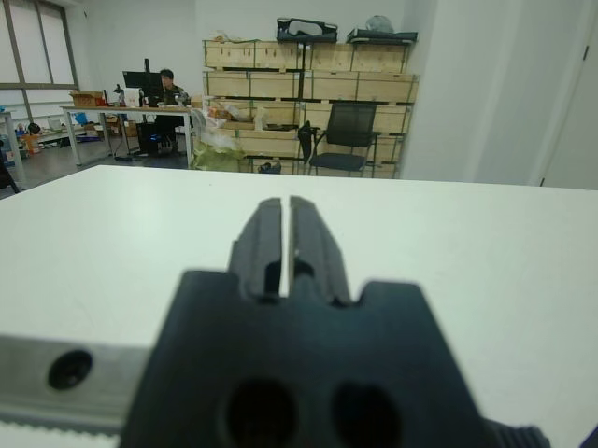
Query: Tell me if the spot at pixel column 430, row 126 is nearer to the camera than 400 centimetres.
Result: yes
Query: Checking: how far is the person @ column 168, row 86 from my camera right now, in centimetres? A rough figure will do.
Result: 366 centimetres
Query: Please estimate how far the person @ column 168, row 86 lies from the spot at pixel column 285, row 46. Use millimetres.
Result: 1690 millimetres
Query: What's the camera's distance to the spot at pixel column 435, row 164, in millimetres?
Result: 2811 millimetres
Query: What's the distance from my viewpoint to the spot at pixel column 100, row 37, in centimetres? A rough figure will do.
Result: 409 centimetres
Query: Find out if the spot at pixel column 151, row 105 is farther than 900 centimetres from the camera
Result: no
